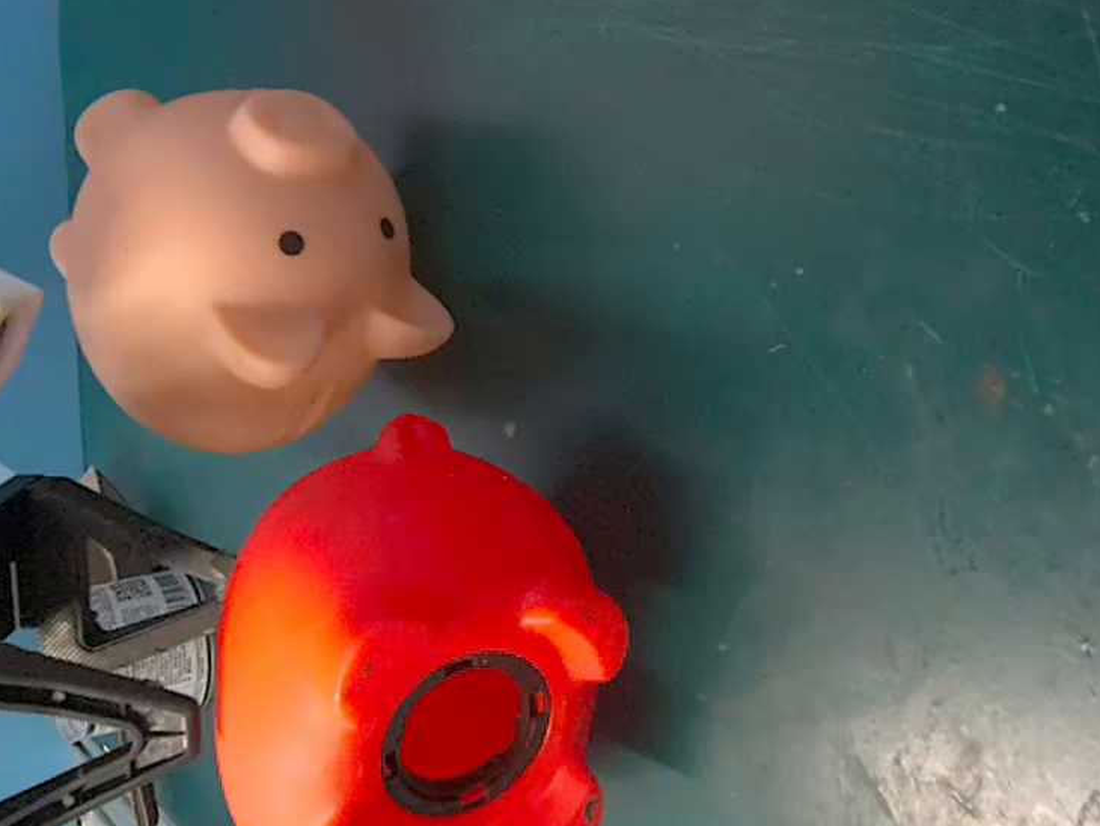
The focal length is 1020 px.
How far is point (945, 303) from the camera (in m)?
0.215
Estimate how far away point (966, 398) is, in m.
0.213
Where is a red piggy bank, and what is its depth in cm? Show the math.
Position in the image: (416, 618)
Endpoints: (224, 795), (589, 577)
Size in pixels = √((589 - 224)² + (795 - 577)²) = 425 px
Real size ≈ 10.6 cm
Distance = focal length × real size / size in pixels = 1020 × 10.6 / 425 = 25.4 cm
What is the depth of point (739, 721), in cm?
26.5
